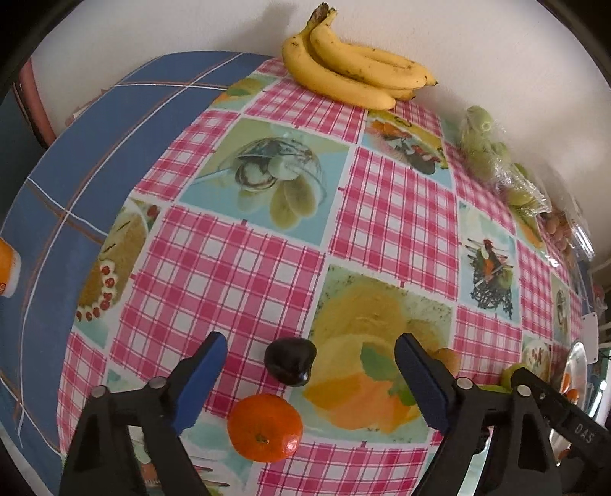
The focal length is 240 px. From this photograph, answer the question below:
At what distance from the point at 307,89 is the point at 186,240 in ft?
0.812

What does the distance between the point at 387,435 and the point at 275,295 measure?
0.127 m

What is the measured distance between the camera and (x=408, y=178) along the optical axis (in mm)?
206

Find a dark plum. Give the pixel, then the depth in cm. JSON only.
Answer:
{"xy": [290, 361], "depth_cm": 11.5}

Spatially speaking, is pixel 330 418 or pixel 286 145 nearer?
pixel 330 418

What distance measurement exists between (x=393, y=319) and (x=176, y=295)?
0.148 m

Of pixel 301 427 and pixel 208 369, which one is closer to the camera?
pixel 208 369

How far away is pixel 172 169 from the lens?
6.42 inches

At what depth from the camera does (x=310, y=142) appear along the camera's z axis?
0.197 metres

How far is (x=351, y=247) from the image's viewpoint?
0.168 m

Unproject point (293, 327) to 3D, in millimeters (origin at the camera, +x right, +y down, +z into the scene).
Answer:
(-10, 37, 142)

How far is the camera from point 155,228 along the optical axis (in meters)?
0.144

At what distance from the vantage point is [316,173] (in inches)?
7.28

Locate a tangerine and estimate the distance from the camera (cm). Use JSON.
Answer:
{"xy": [264, 427], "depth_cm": 9.1}

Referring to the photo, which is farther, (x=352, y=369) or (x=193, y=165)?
(x=193, y=165)

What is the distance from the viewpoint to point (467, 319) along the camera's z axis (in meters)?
0.169

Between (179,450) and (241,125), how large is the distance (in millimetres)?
244

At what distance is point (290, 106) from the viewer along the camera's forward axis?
215mm

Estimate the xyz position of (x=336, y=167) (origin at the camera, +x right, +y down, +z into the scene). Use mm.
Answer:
(23, -89, 192)
